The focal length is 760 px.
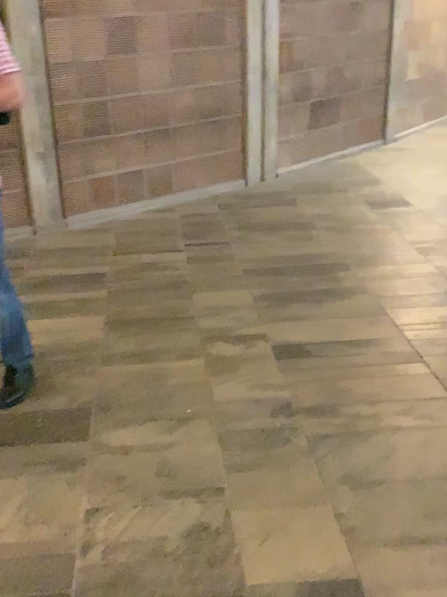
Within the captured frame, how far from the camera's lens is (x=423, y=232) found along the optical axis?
4902mm

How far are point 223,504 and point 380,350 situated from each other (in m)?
1.28

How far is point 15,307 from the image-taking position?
9.26 ft

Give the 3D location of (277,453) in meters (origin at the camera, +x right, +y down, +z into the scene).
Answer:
(0.18, 0.53, 2.56)

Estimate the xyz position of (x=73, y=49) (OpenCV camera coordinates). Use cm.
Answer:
(-98, -162, 498)

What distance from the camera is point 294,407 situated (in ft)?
9.37

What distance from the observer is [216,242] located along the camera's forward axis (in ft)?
15.7

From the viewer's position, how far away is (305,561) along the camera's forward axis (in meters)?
2.06

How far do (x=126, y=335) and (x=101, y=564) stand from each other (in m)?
1.55

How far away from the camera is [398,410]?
9.28 feet

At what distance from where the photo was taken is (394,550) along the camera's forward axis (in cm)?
210

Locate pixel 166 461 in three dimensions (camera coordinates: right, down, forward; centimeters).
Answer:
(-19, 55, 253)

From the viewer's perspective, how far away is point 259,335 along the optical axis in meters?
3.47

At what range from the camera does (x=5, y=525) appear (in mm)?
2219
